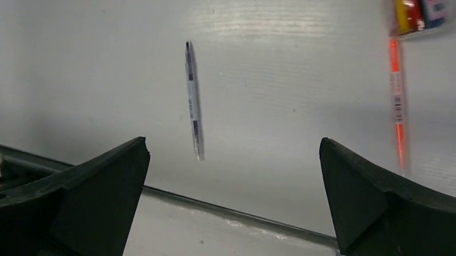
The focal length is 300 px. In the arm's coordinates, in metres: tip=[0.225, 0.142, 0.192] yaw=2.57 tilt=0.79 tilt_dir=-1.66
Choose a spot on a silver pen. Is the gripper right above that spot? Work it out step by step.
Silver pen: at (193, 101)
Going straight down, the gripper lands at: (315, 95)
Offset right in the picture ≈ -0.144 m
Offset up in the picture ≈ -0.016 m
Picture right, in the arm's axes = (cos(yaw), sin(yaw)) = (cos(2.57), sin(2.57)) = (-0.841, 0.541)
Picture up, in the arm's axes = (-sin(yaw), cos(yaw)) = (-0.541, -0.841)
Move = offset right × picture right + offset up × picture up = -0.144 × (-0.841, 0.541) + (-0.016) × (-0.541, -0.841) = (0.130, -0.064) m
Target = tip + move = (0.225, 0.142) + (0.130, -0.064) = (0.355, 0.078) m
Distance to move = √(0.130² + (-0.064)²) = 0.145 m
Lined up (within 0.02 m)? 0.145 ≥ 0.02, so no
